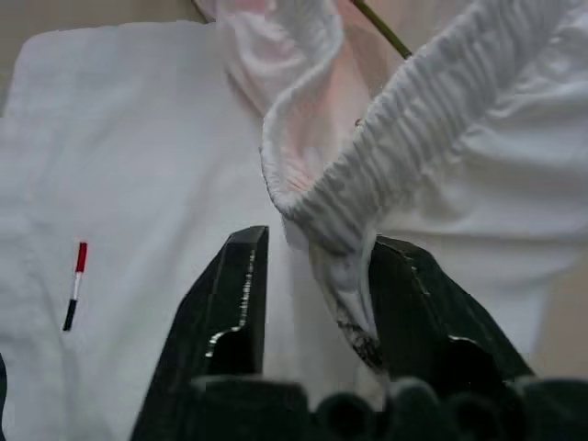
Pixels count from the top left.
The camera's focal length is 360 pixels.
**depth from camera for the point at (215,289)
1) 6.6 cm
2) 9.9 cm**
1

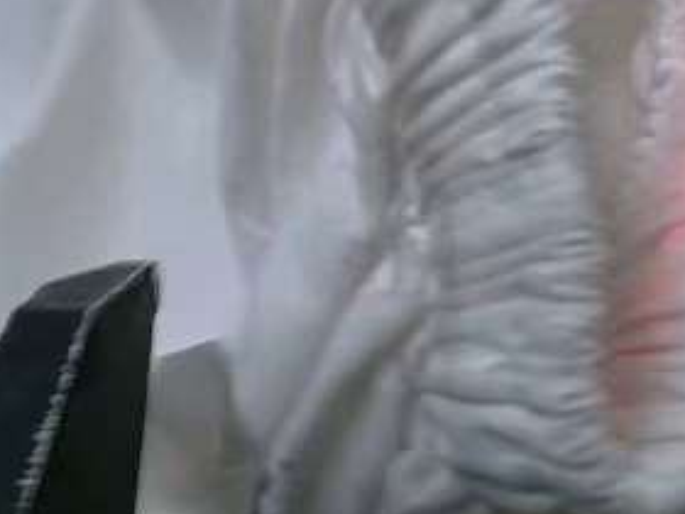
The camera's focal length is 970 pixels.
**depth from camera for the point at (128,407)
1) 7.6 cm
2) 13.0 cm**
1

